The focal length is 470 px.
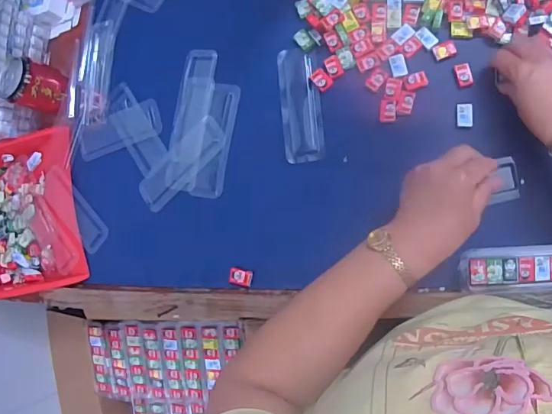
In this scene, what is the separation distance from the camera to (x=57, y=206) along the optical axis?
646mm

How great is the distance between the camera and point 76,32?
0.66 m

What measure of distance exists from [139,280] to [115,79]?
27.6cm

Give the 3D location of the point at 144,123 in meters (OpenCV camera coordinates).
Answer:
(-0.177, -0.108, 0.598)

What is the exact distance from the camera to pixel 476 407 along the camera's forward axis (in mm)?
242

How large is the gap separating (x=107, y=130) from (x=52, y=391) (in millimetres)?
612

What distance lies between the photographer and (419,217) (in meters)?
0.40

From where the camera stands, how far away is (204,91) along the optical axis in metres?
0.57

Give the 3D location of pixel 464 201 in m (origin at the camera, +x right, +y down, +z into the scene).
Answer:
(0.165, -0.006, 0.392)

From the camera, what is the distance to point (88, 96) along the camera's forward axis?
2.072ft

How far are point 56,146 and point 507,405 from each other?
0.66 meters

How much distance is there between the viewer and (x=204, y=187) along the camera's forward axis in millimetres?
579

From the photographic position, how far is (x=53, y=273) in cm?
64.7

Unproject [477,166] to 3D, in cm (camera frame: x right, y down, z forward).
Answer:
(18.9, -4.0, 41.5)

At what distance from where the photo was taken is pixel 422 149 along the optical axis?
1.646 feet
